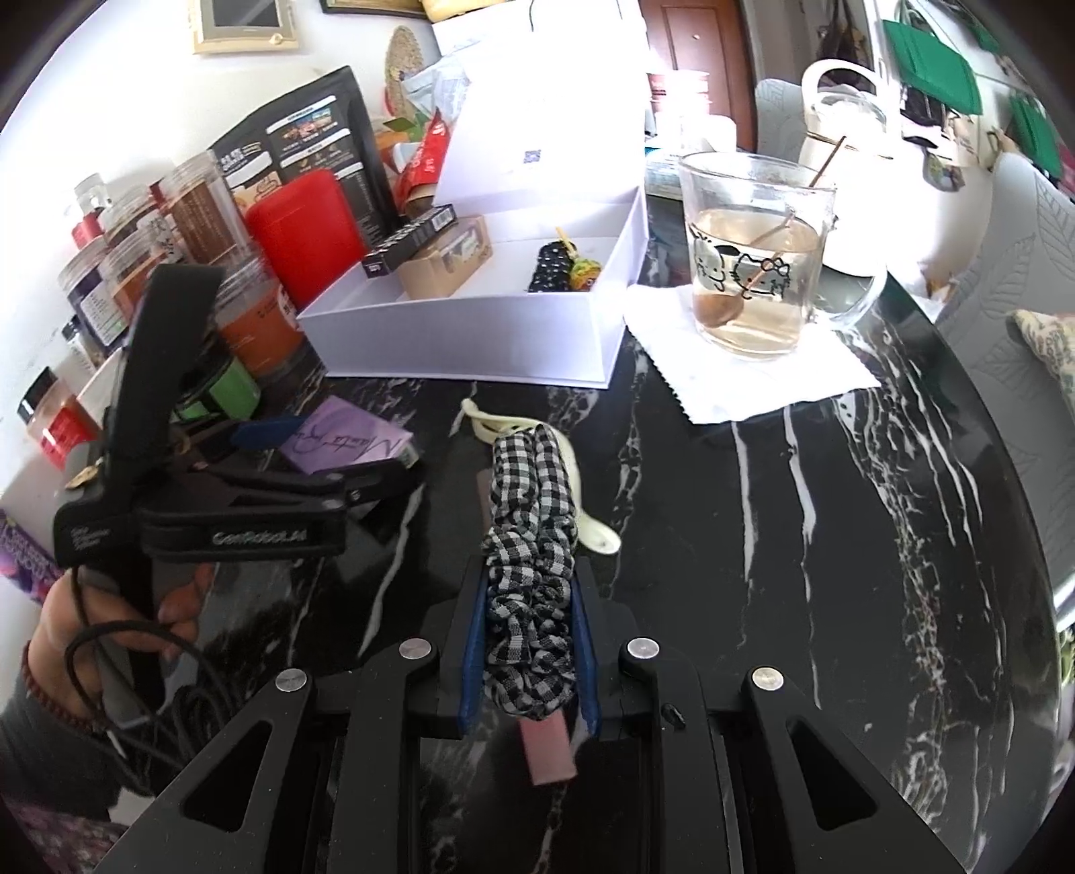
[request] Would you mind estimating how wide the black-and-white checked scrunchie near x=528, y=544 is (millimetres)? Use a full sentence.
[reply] The span of the black-and-white checked scrunchie near x=528, y=544 from edge to edge is 23 millimetres.
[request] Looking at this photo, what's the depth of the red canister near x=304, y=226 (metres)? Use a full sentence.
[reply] From where the picture was taken, the red canister near x=304, y=226 is about 0.293 metres away.
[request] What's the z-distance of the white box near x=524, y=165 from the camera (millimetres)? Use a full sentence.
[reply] The white box near x=524, y=165 is at a depth of 341 millimetres.
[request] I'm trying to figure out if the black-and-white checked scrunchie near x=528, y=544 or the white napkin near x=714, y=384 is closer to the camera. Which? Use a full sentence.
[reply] Comparing the black-and-white checked scrunchie near x=528, y=544 with the white napkin near x=714, y=384, the nearer to the camera is the black-and-white checked scrunchie.
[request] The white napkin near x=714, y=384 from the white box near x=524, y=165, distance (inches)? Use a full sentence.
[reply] The 3D distance between the white napkin near x=714, y=384 and the white box near x=524, y=165 comes to 12.1 inches.
